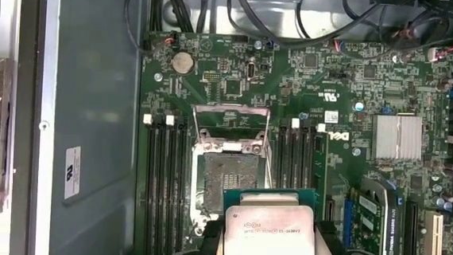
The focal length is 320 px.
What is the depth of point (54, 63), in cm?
15.4
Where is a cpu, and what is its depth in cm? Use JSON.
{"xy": [269, 246], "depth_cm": 15.2}
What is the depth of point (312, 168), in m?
0.297
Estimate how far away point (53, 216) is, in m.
0.174
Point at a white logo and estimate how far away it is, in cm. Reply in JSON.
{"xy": [342, 136], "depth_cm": 30.6}
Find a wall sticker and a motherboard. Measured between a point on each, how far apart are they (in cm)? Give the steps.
Wall sticker: pixel (72, 173), depth: about 19.3 cm
Motherboard: pixel (319, 88), depth: about 30.6 cm
Offset across the image: about 18.6 cm
Depth offset = 30.6 - 19.3 = 11.3 cm
Total distance = sqrt(offset across the image^2 + depth offset^2) = sqrt(18.6^2 + 11.3^2) = 21.8 cm
